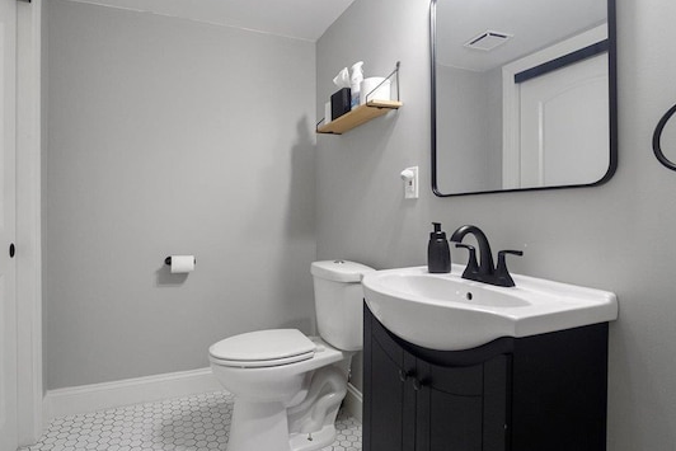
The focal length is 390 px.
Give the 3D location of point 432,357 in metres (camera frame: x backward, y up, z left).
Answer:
(-0.99, -0.33, -0.23)

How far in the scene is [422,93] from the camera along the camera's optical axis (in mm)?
1541

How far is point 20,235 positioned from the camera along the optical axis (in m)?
1.59

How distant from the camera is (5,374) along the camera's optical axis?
1.50 metres

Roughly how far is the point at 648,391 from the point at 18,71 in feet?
7.86

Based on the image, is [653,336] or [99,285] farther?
[99,285]

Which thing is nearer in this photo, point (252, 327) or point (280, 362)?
point (280, 362)

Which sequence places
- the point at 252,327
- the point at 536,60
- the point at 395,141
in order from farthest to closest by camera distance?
the point at 252,327 → the point at 395,141 → the point at 536,60

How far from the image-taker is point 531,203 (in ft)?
3.79

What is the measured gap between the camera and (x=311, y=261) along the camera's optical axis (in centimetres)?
245

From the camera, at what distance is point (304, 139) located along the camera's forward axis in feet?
7.92

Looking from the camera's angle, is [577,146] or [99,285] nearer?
[577,146]

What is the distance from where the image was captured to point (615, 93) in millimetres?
953

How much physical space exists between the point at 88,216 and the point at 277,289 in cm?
111

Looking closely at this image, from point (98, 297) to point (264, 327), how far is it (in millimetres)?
928

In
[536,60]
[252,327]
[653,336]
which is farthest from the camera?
[252,327]

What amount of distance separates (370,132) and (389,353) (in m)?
1.10

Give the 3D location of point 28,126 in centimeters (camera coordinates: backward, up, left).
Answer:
(-157, 43, 134)

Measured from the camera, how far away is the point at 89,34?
1893mm

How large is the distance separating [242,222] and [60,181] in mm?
951

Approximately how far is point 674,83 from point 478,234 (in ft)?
1.81

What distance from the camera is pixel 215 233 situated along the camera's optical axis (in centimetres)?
220

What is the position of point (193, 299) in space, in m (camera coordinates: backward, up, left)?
(-2.16, -0.42, 0.82)
